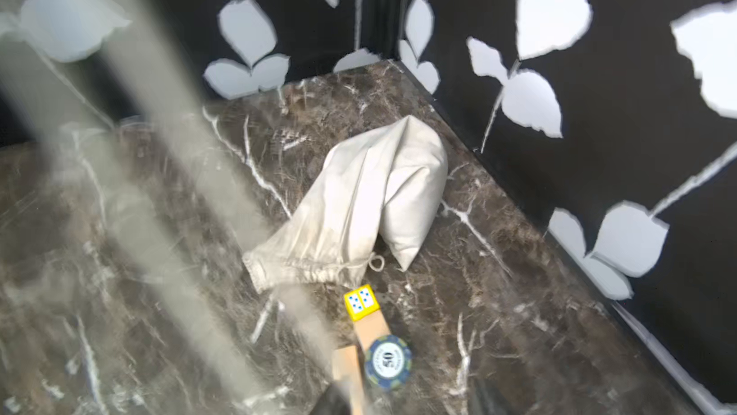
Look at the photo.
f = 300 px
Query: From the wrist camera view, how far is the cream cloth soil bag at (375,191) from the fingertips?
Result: About 24.7 cm
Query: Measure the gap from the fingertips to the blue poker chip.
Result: About 18.0 cm
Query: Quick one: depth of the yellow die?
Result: About 32.2 cm
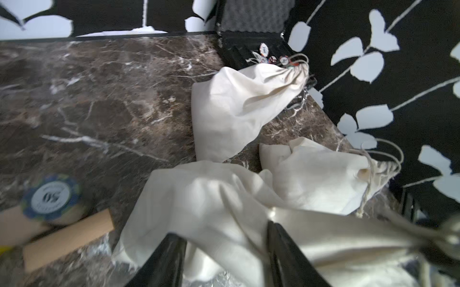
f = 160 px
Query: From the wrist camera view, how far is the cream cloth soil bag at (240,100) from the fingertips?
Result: About 22.2 cm
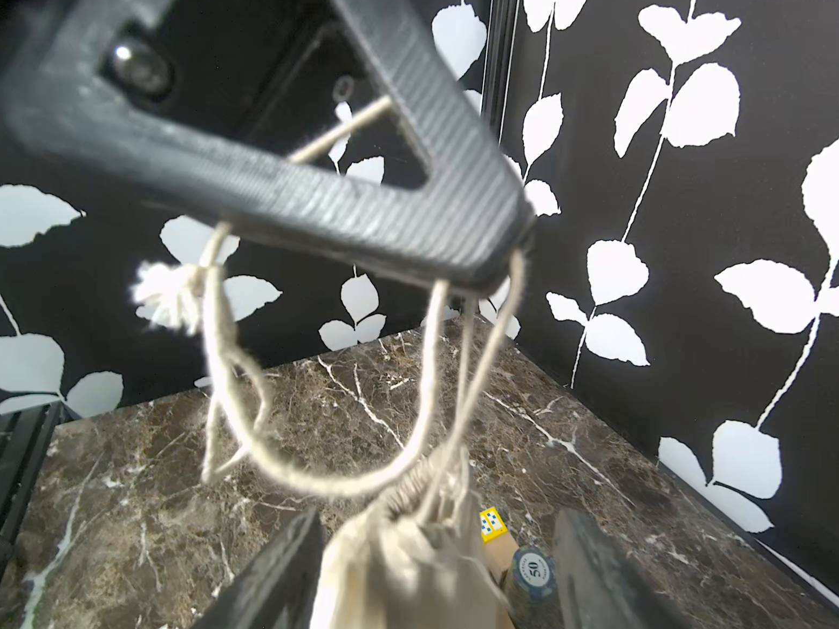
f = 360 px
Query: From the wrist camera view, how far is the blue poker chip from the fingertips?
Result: About 28.7 cm
